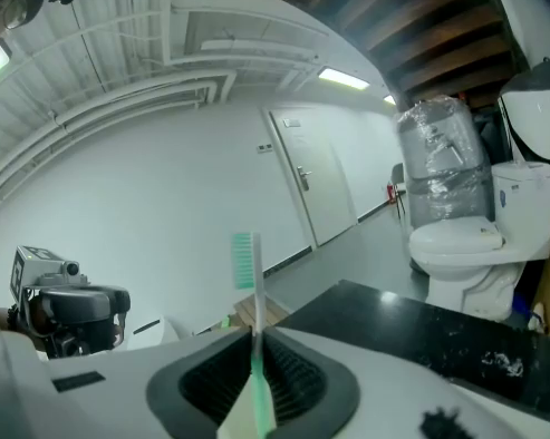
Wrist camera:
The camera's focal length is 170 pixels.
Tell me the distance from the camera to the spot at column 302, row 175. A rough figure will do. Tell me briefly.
About 2.3 meters.

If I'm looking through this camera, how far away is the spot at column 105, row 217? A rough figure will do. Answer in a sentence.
The spot at column 105, row 217 sits about 1.3 meters away.

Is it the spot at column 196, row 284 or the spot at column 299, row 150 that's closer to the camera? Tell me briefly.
Closer: the spot at column 196, row 284

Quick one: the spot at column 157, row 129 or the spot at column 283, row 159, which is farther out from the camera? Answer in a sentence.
The spot at column 283, row 159 is farther.

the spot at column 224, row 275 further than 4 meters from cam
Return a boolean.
false

